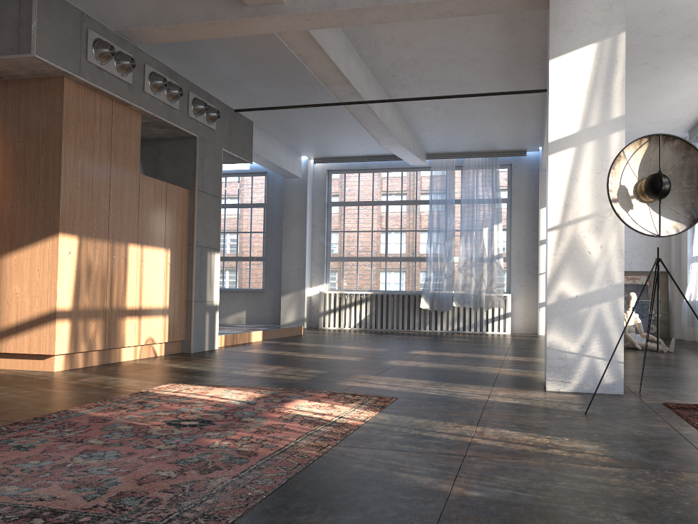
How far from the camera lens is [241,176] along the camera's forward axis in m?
15.7

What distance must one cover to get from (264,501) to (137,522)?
427 millimetres

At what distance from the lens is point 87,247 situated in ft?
20.4

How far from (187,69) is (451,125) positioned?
494cm

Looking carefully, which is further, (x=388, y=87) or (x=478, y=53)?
(x=388, y=87)

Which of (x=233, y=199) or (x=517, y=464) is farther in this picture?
(x=233, y=199)

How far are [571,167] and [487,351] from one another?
429cm

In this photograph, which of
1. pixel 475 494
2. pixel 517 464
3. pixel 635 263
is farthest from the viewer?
pixel 635 263

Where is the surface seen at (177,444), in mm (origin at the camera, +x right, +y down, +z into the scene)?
(-814, 871, 3026)

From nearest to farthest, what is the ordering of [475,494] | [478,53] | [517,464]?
[475,494] → [517,464] → [478,53]

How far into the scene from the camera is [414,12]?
5.85m

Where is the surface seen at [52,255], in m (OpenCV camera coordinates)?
(-2.70, -0.06, 5.88)

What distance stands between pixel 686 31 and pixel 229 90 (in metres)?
6.52

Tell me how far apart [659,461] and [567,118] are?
3.10 metres

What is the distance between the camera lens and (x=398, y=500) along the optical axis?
87.9 inches

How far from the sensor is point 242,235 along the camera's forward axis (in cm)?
1555

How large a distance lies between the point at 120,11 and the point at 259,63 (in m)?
2.68

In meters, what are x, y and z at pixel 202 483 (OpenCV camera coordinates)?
(-0.56, 0.84, 2.41)

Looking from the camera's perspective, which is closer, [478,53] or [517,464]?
[517,464]

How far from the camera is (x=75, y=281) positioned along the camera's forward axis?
6063 millimetres

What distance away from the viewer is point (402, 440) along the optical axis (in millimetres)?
3170

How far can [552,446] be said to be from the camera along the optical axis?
10.1 feet

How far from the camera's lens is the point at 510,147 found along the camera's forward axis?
43.7ft
